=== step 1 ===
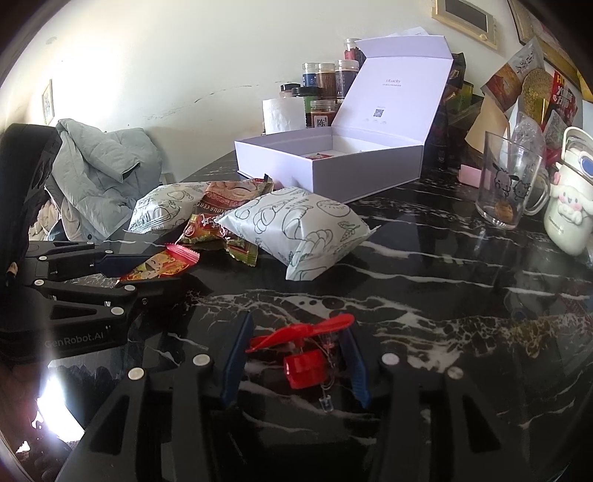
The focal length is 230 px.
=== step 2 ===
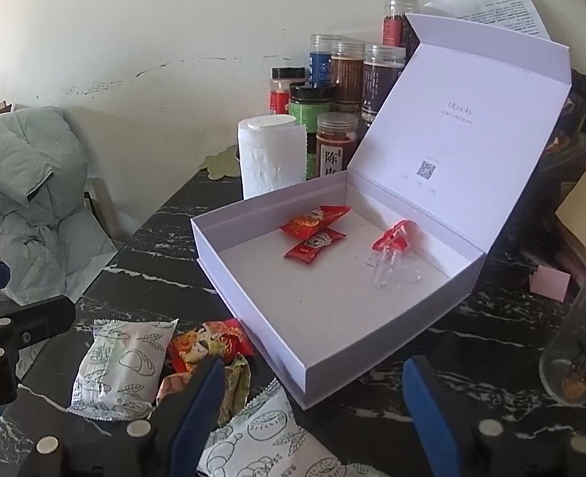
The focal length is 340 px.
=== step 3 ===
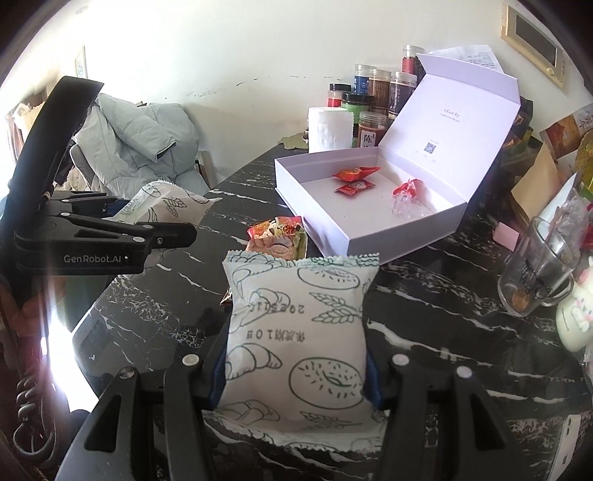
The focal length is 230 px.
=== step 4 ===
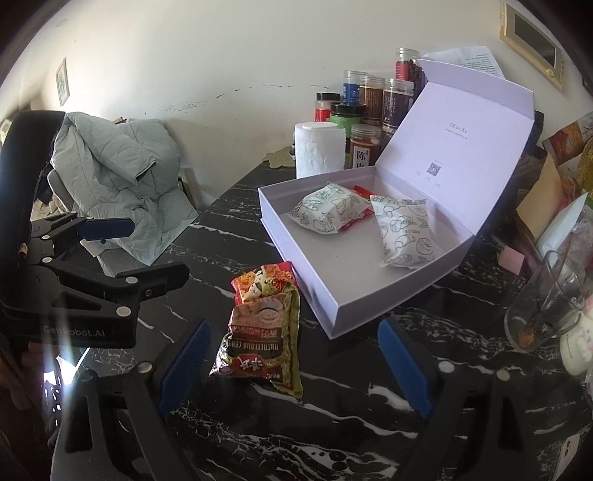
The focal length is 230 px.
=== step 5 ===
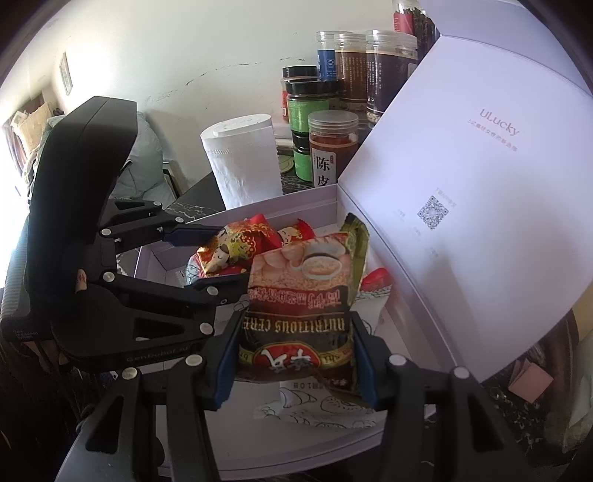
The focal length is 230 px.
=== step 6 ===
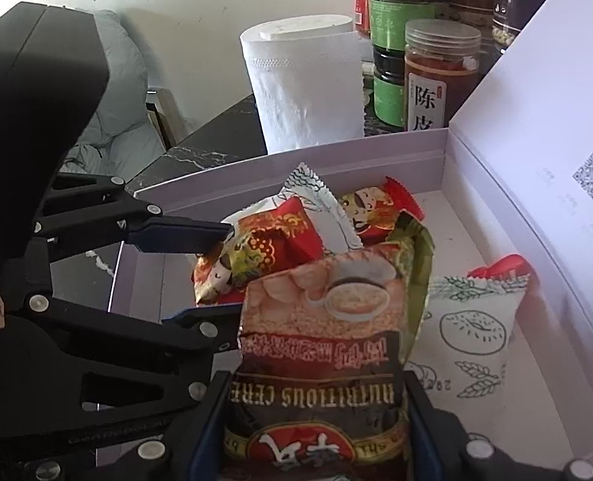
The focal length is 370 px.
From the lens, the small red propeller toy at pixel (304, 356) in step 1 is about 10 centimetres away.
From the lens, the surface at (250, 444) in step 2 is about 17 centimetres away.
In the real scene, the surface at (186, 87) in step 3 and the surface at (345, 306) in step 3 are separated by 102 centimetres, point to point.
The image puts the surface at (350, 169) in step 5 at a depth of 21 centimetres.
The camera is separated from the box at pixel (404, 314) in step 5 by 16 centimetres.
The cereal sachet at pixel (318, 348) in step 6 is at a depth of 10 centimetres.
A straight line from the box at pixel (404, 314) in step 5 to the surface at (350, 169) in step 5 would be 15 centimetres long.
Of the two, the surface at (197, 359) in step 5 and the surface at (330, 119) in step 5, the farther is the surface at (330, 119) in step 5.
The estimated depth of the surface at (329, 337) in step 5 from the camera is 9 centimetres.
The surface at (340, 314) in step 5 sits 9 centimetres from the camera.
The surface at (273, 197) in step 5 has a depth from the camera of 22 centimetres.
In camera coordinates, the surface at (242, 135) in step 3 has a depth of 74 centimetres.
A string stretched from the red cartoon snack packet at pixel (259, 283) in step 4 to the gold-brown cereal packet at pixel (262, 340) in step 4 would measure 7 centimetres.
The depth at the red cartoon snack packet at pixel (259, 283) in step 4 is 24 centimetres.
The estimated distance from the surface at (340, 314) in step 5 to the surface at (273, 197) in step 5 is 16 centimetres.
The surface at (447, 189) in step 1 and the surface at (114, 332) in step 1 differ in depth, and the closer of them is the surface at (114, 332) in step 1.
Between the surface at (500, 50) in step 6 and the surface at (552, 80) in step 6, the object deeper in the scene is the surface at (500, 50) in step 6.
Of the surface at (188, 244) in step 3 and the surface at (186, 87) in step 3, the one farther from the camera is the surface at (186, 87) in step 3.
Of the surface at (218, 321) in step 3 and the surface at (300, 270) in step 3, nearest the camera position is the surface at (300, 270) in step 3.
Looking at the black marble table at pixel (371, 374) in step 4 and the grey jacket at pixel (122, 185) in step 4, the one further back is the grey jacket.
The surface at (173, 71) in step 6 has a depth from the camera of 72 centimetres.
